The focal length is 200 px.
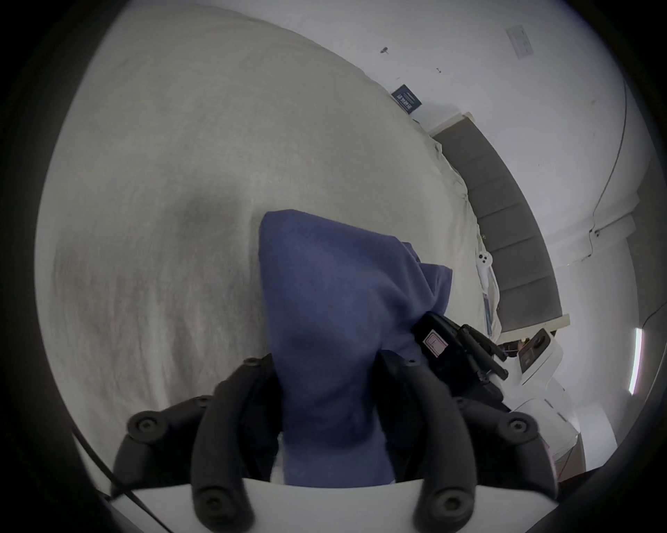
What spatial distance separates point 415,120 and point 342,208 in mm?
1196

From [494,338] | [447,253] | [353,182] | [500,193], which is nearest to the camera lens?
[353,182]

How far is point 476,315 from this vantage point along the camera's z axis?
42.9 cm

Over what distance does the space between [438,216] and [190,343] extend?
0.46m

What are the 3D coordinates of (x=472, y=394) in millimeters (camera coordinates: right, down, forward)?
(104, 96, 103)

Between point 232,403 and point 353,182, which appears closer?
point 232,403

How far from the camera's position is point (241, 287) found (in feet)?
0.33

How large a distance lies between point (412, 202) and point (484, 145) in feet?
2.86

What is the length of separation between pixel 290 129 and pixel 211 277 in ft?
0.53

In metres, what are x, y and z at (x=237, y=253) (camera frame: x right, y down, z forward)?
(-0.055, -0.008, 0.103)

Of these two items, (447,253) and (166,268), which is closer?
(166,268)

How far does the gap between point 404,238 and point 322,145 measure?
0.504ft

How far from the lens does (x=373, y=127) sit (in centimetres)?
31.1

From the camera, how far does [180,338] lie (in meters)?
0.07

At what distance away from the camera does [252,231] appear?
0.372 feet

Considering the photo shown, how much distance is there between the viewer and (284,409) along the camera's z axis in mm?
85

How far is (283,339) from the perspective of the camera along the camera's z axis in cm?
8.5

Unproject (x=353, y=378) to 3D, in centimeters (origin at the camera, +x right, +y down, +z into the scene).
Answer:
(1.1, 6.2, 9.8)

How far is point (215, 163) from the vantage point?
0.10 metres

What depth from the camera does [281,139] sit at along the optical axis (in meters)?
0.15

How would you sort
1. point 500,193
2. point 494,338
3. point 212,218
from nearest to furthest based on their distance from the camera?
point 212,218, point 494,338, point 500,193

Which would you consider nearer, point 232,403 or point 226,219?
point 232,403

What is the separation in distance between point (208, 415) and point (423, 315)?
177 mm
